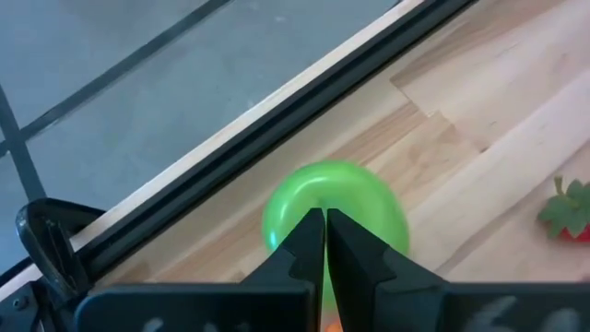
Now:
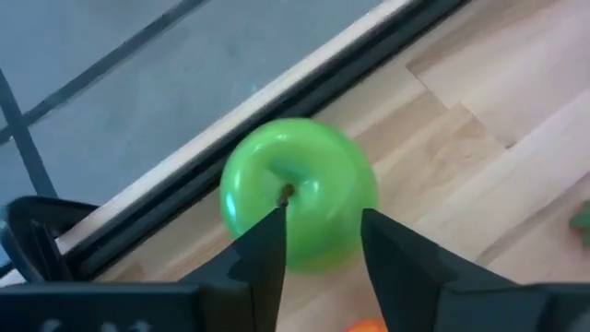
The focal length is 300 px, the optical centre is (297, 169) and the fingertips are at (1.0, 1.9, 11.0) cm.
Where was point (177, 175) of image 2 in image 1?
[183, 179]
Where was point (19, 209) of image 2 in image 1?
[36, 210]
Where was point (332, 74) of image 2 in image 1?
[322, 88]
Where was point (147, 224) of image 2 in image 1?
[153, 224]
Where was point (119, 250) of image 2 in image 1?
[126, 249]
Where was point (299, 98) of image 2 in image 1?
[291, 110]
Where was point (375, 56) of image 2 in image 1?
[362, 72]
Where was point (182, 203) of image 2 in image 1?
[186, 205]
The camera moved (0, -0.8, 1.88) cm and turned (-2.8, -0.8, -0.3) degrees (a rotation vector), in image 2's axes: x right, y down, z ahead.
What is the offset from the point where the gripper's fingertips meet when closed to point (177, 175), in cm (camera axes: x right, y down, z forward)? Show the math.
Match in image 1: (183, 179)
Lens distortion: small
Without the rotation = (183, 179) rotated by (2.8, 0.8, 0.3) degrees = (188, 164)
Parallax in x = 188 - 177 = 11 px
Pixels from centre = 188 - 297 = -109 px
Depth = (focal length · move right - pixels from centre · move ahead) / parallax = (300 · 0 - (-109) · 1.88) / 11 = (0 - (-204.92)) / 11 = 204.92 / 11 = 18.6 cm
Right of the camera = (x - centre x) · depth / focal length = (177 - 297) · 18.6 / 300 = -7.4 cm
Down from the camera = (y - centre y) · depth / focal length = (175 - 169) · 18.6 / 300 = 0.4 cm
From the fingertips = (right, down, depth) - fingertips = (-7.4, 0.4, 18.6) - (1.0, 1.9, 11.0) = (-8.4, -1.5, 7.6) cm
Between the fingers? no
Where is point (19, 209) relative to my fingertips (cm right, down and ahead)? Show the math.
Match in image 1: (36, 210)
Lens distortion: small
Without the rotation = (36, 210) rotated by (2.8, 0.8, 0.3) degrees = (44, 193)
Parallax in x = 44 - 19 = 25 px
Pixels from centre = 44 - 297 = -253 px
Depth = (focal length · move right - pixels from centre · move ahead) / parallax = (300 · 0 - (-253) · 1.88) / 25 = (0 - (-475.64)) / 25 = 475.64 / 25 = 19.0 cm
Right of the camera ≈ -17.9 cm
Down from the camera ≈ 2.6 cm
From the fingertips = (right, down, depth) - fingertips = (-17.9, 2.6, 19.0) - (1.0, 1.9, 11.0) = (-18.9, 0.7, 8.0) cm
Between the fingers? no
